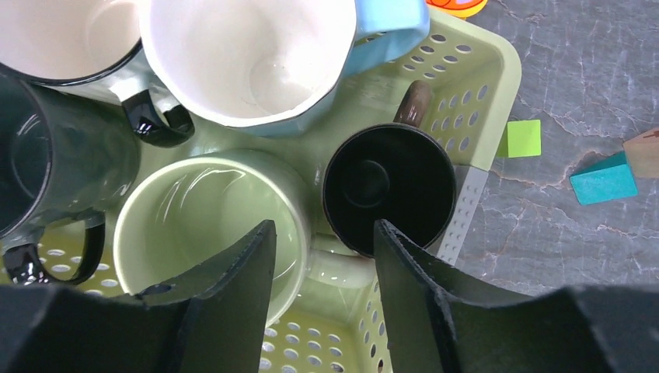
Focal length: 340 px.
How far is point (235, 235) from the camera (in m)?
0.24
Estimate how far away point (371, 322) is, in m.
0.22
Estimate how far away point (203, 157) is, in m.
0.15
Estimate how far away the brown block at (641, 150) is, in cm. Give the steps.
Physical size ≈ 3.3 cm
Edges: (641, 134), (641, 177)
Size in the image = 177 - 134 = 43 px
Distance from the camera = focal length × physical size / size in the image = 340 × 3.3 / 43 = 26.1 cm
